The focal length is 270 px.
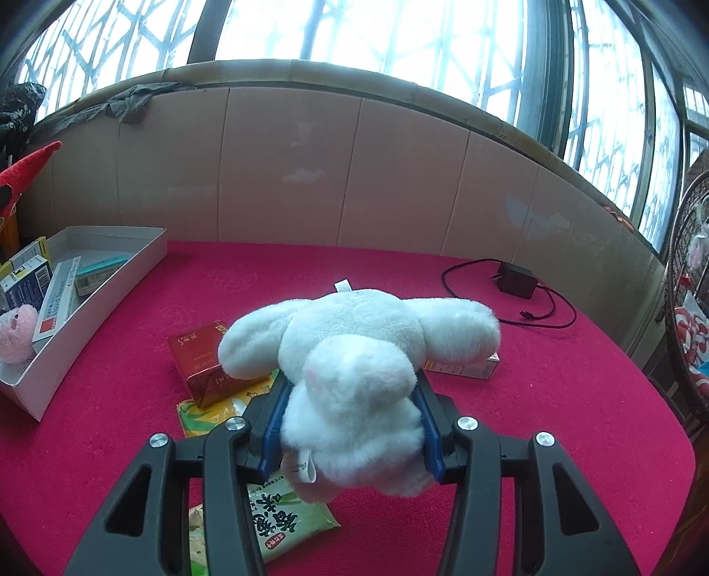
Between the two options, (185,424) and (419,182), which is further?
(419,182)

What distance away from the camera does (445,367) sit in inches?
8.84

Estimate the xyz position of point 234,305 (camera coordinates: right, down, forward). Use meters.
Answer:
(-0.120, 0.005, 0.264)

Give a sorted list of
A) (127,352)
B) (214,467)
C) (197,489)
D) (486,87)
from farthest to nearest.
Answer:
(486,87), (127,352), (197,489), (214,467)

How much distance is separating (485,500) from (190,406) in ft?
0.491

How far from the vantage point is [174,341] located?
0.552 ft

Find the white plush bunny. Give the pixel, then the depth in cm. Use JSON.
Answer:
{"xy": [355, 381], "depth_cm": 7.0}

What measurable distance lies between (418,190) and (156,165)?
43.0 centimetres

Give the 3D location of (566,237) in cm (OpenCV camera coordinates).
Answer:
(56.2, -16.3, 53.6)

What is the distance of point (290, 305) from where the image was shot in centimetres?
11.9

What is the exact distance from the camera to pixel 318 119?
1.092 feet

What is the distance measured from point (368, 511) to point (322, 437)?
0.095 metres

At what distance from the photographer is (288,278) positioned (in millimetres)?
328

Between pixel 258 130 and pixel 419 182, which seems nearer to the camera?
pixel 258 130

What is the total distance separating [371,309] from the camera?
0.103 metres

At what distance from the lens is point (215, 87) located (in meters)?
0.288

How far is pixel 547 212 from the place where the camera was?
1.595ft

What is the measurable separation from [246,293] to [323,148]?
240mm
